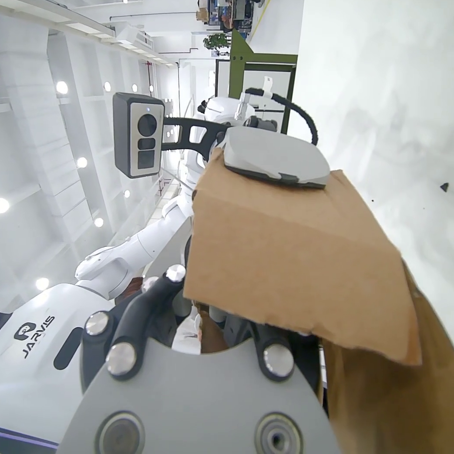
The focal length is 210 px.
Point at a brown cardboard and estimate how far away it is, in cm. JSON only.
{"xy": [297, 260], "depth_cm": 6.7}
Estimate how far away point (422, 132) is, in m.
0.18
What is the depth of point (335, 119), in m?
0.33
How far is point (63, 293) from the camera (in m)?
0.41
